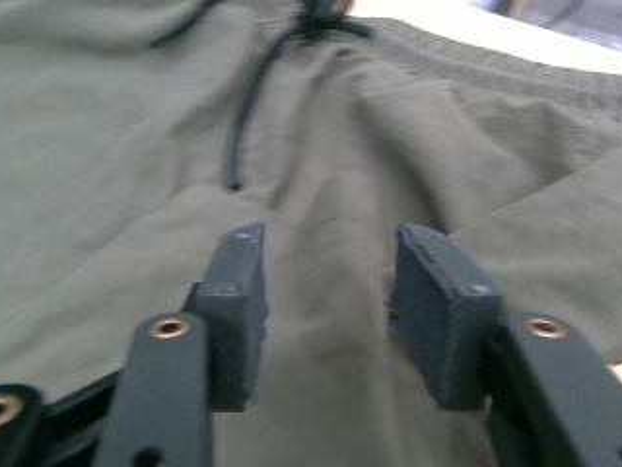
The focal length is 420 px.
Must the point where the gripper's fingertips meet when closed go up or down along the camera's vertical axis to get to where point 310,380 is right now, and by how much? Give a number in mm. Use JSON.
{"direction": "down", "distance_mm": 33}

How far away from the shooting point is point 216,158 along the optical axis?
0.662ft

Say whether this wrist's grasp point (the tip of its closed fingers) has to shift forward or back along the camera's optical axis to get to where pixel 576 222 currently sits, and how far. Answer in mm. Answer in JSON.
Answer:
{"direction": "forward", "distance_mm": 29}

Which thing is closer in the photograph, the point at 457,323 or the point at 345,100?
the point at 457,323

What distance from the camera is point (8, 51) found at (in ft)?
0.820

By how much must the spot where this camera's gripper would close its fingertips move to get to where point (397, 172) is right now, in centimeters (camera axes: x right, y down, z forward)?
(3.4, -3.6, 7.8)

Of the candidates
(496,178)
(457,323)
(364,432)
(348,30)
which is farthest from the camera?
(348,30)

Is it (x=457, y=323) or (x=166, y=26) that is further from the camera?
(x=166, y=26)

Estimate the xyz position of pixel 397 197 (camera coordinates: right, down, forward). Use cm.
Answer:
(3.8, -1.6, 18.7)

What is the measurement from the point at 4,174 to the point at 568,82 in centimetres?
28.2

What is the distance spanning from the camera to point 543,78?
216 mm

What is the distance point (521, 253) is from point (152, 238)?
136 mm

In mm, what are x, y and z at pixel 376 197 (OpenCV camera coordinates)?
(28, -16, 186)

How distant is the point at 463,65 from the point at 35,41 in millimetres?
255

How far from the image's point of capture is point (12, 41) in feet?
0.836

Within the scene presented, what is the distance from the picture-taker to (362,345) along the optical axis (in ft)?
0.388

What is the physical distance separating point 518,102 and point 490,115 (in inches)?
0.52

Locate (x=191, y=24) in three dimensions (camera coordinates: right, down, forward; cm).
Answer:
(-6.8, -11.9, 23.7)

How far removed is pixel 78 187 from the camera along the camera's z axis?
195 millimetres

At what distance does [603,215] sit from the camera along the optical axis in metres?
0.140

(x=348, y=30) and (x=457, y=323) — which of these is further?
(x=348, y=30)

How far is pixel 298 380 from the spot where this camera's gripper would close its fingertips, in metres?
0.035

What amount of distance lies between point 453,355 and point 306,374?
0.055m

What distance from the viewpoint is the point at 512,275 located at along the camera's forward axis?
0.436 ft

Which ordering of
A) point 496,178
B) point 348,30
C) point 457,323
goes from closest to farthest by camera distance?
point 457,323, point 496,178, point 348,30

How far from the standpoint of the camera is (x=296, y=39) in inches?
9.04

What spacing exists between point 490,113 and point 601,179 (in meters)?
0.064
